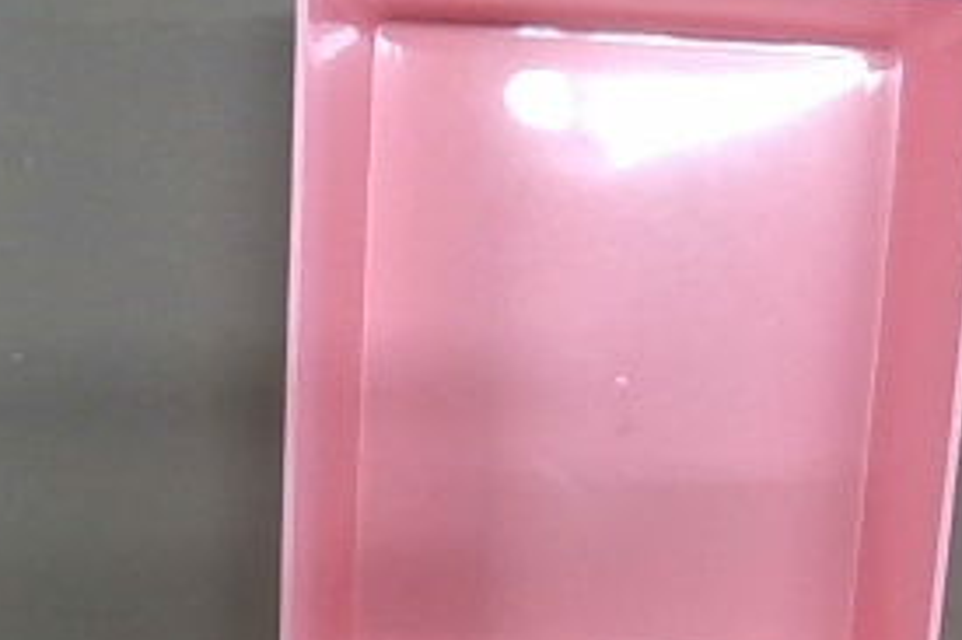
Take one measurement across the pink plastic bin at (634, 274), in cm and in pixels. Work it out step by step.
Real span ≈ 24.2 cm
Edge pixels: (290, 387), (957, 426)
Apparent span = √((957 − 290)² + (426 − 387)²) = 668 px
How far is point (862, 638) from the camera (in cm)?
57.6
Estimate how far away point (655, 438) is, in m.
0.58
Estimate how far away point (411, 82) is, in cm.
56.1
